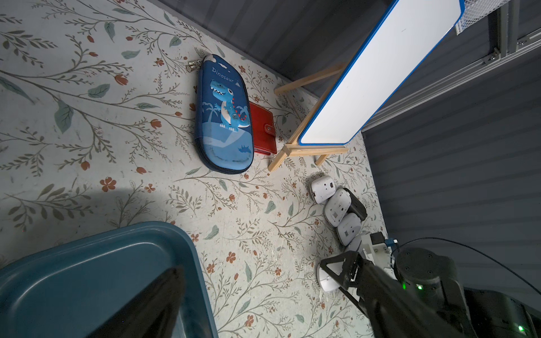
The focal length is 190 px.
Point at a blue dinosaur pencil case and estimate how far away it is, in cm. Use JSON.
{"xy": [224, 137], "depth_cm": 32.9}
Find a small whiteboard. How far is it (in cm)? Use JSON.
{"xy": [416, 22], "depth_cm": 28.4}
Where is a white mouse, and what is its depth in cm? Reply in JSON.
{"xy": [348, 229], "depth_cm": 50.5}
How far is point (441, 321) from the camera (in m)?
0.061
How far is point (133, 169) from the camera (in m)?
0.260
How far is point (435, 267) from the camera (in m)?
0.259
